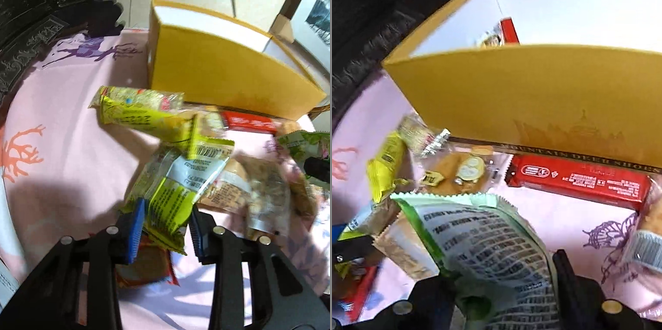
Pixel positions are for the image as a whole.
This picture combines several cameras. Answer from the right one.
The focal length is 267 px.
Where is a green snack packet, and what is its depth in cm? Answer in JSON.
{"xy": [506, 288], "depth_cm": 9.7}
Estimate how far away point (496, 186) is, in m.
0.237
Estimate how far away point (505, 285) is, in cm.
9.7
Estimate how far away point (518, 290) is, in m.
0.097
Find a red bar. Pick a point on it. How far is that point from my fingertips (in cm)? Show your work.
Where the fingertips would meet: pixel (511, 263), depth ≈ 12.9 cm
Red bar: pixel (580, 181), depth ≈ 20.4 cm
Ahead = object depth - fingertip depth = 20.4 - 12.9 = 7.5 cm
Right of the fingertips ≈ 5.5 cm
Down from the fingertips ≈ -4.3 cm
Total distance = √(ahead² + right² + down²) = √(7.5² + 5.5² + (-4.3)²) = 10.2 cm
